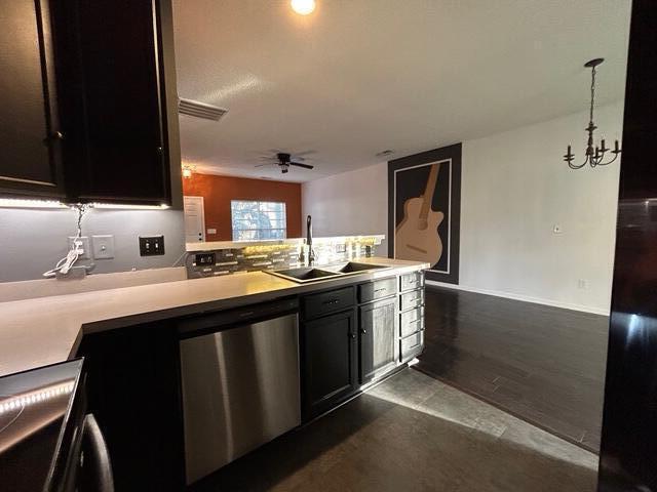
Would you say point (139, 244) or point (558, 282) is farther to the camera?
point (558, 282)

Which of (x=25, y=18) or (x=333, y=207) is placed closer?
(x=25, y=18)

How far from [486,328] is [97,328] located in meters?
3.55

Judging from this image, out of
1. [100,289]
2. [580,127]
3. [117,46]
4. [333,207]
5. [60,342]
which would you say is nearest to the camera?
[60,342]

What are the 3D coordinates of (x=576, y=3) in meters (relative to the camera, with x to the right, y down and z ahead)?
(1.67, -1.64, 1.80)

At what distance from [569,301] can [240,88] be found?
16.6 feet

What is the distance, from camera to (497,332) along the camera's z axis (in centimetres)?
305

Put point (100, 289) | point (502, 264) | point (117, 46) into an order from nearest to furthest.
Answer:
1. point (117, 46)
2. point (100, 289)
3. point (502, 264)

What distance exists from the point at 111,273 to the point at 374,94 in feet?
9.72

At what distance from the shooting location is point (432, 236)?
532cm

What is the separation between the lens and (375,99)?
123 inches

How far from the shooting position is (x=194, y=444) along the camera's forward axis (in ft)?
4.04

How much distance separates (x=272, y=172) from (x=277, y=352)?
633 cm

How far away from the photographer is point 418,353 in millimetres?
2367

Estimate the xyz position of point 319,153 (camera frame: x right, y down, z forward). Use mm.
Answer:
(-178, -1899, 5453)

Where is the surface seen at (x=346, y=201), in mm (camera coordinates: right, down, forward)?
(501, -1245, 7441)

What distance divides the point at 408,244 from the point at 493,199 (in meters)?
1.86

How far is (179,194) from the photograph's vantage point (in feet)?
4.84

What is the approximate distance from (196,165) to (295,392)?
6101 mm

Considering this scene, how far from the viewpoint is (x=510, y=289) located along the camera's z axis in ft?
14.2

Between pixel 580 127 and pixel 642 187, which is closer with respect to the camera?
pixel 642 187

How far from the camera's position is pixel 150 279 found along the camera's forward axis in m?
1.62

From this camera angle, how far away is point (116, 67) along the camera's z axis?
3.94 feet
